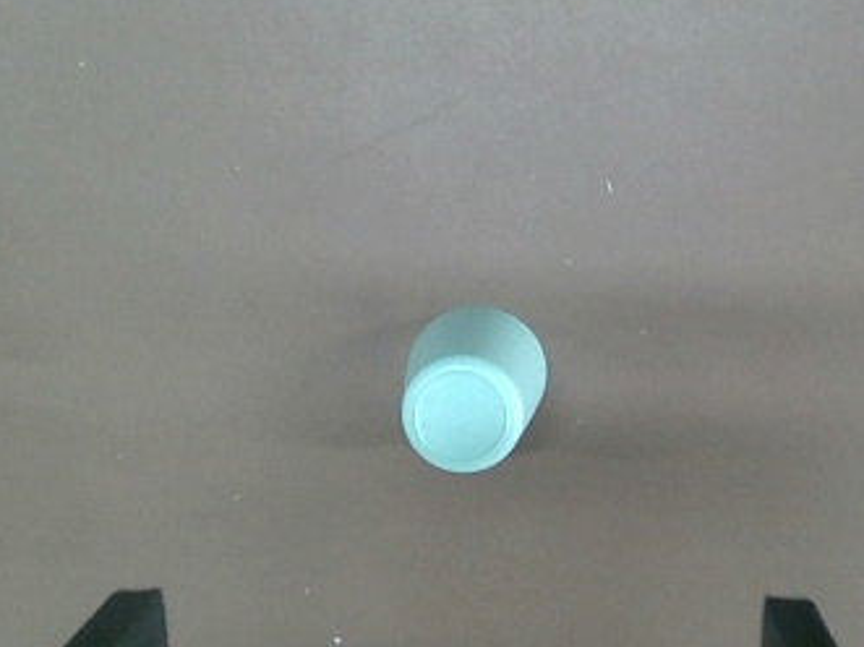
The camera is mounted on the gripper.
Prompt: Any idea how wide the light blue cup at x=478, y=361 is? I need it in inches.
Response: 2.6 in

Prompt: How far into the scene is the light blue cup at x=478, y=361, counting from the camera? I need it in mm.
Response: 459 mm

